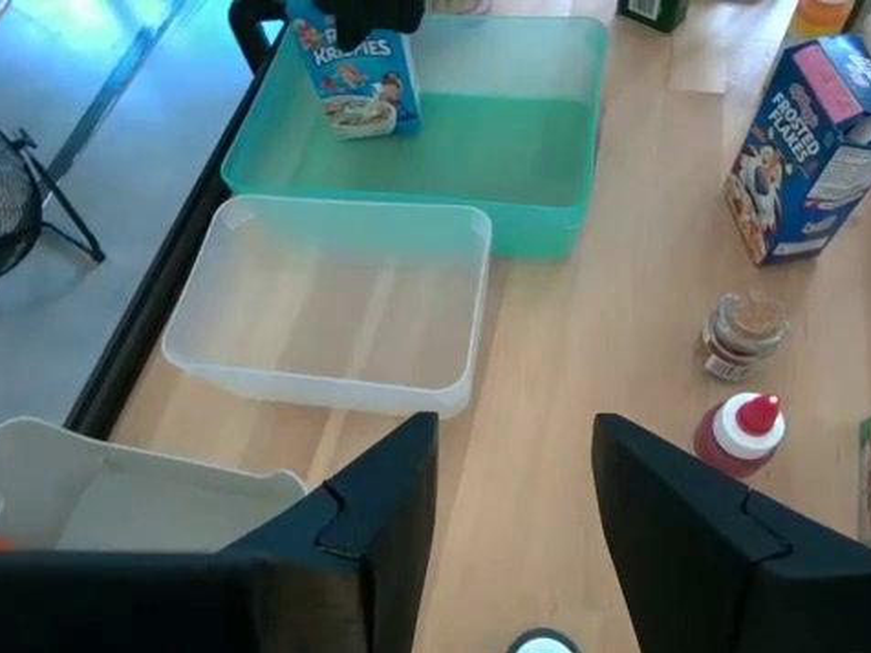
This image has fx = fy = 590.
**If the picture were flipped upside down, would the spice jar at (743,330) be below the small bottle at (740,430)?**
Yes.

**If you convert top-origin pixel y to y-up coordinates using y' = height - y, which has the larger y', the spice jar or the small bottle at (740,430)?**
The spice jar.

